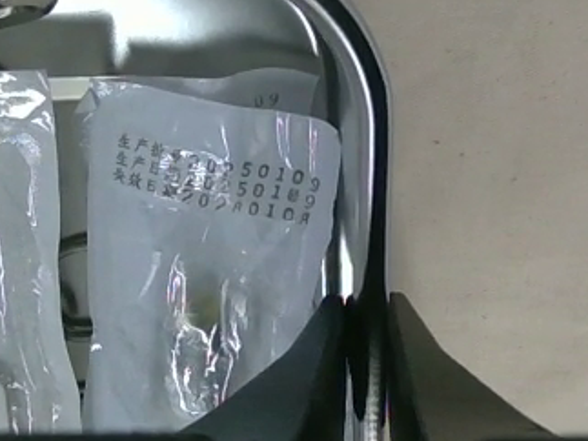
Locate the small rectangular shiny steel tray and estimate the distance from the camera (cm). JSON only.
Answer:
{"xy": [370, 110], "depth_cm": 14.8}

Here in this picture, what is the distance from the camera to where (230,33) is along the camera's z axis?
0.15 m

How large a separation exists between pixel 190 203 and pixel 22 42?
0.05m

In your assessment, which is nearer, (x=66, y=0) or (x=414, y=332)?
(x=414, y=332)

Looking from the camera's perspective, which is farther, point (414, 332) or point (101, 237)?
point (101, 237)

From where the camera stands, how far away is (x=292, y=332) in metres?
0.15

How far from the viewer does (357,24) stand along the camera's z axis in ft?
0.47

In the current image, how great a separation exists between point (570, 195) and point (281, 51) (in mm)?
76

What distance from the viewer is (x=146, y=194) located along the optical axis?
0.15 metres

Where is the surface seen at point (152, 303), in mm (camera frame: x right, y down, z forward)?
(-30, 18, 158)

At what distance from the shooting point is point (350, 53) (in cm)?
14.5

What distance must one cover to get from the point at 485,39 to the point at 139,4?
0.237ft

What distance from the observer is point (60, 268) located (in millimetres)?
163

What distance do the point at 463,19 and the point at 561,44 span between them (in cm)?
2.3

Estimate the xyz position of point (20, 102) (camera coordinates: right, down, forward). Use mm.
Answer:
(-54, -24, 148)

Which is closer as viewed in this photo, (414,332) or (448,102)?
(414,332)

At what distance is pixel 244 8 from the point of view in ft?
0.48

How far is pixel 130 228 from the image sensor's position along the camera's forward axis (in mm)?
155
